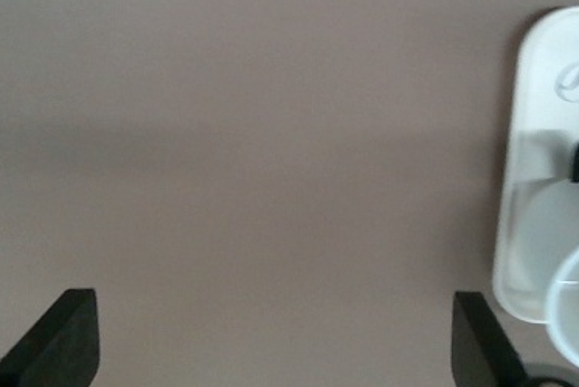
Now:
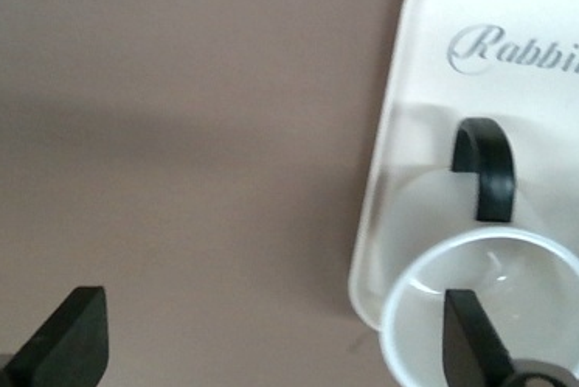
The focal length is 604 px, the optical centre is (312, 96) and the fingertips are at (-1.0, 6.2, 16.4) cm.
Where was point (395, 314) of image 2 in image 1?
[556, 309]
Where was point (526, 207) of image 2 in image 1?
out of view
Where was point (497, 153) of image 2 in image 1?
out of view
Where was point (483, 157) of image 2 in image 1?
out of view
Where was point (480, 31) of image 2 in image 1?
out of view
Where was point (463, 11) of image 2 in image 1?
[566, 53]
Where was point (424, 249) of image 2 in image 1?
[569, 250]
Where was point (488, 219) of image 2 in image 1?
out of view
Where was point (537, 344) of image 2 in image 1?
out of view
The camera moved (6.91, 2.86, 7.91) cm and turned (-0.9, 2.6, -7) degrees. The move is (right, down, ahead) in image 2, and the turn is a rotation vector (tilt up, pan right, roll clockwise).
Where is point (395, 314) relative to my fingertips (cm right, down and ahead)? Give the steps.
Same point in image 1: (556, 309)
Lens distortion: small
With the camera's turn undone = (556, 309) rotated by (0.9, -2.6, 7) degrees = (497, 321)
Parallax in x = 497 − 395 = 102 px
Pixels from centre = 497 − 312 = 185 px
Depth = (focal length × move right − pixels from centre × move ahead) / parallax = (604 × 6.91 − 185 × 7.91) / 102 = (4173.64 − 1463.35) / 102 = 2710.29 / 102 = 26.6 cm
Right of the camera = (x − centre x) × depth / focal length = (395 − 312) × 26.6 / 604 = 3.7 cm
Down from the camera = (y − centre y) × depth / focal length = (314 − 96) × 26.6 / 604 = 9.6 cm
Offset = (right, down, depth) − fingertips = (3.7, 9.6, 26.6) − (-1.0, 6.2, 16.4) = (4.7, 3.4, 10.2) cm
If I closed now, would that point be between the fingertips? no
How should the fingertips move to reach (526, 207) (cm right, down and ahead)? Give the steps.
Same point in image 1: out of view, so can't triangulate
Estimated depth ≈ 29.1 cm
Right of the camera = (x − centre x) × depth / focal length = (526 − 312) × 29.1 / 604 = 10.3 cm
Down from the camera = (y − centre y) × depth / focal length = (207 − 96) × 29.1 / 604 = 5.3 cm
Offset = (right, down, depth) − fingertips = (10.3, 5.3, 29.1) − (-1.0, 6.2, 16.4) = (11.3, -0.9, 12.7) cm
If I closed now, would that point be between the fingertips? no
